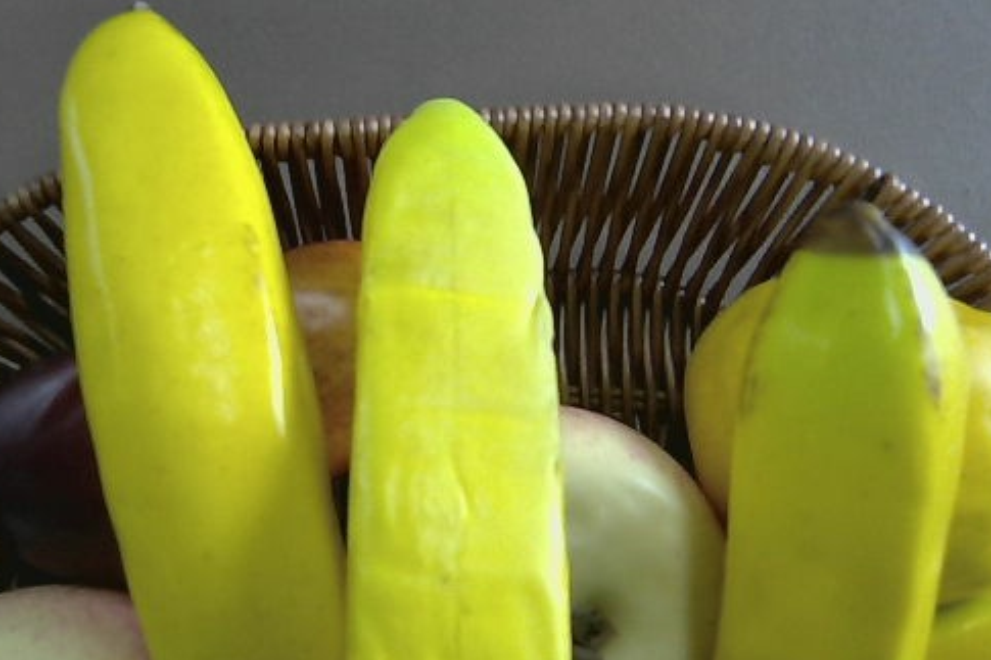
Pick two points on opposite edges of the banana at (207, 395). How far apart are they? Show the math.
Real size ≈ 3.7 cm
Edge pixels: (91, 422), (308, 373)
Size in the image = √((308 − 91)² + (422 − 373)²) = 222 px
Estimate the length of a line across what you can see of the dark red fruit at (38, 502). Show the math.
Real size ≈ 4.5 cm
Edge pixels: (9, 378), (56, 579)
Size in the image = √((56 − 9)² + (579 − 378)²) = 206 px
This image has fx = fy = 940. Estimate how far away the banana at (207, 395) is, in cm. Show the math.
Distance = focal length × real size / size in the image = 940 × 3.7 / 222 = 15.7 cm
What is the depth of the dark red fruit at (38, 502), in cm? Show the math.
Distance = focal length × real size / size in the image = 940 × 4.5 / 206 = 20.5 cm
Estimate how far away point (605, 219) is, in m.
0.24
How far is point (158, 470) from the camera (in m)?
0.15
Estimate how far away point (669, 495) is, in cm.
17.8
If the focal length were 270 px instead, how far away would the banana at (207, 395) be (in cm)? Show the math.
Distance = focal length × real size / size in the image = 270 × 3.7 / 222 = 4.5 cm
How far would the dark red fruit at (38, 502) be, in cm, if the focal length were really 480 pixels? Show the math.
Distance = focal length × real size / size in the image = 480 × 4.5 / 206 = 10.5 cm
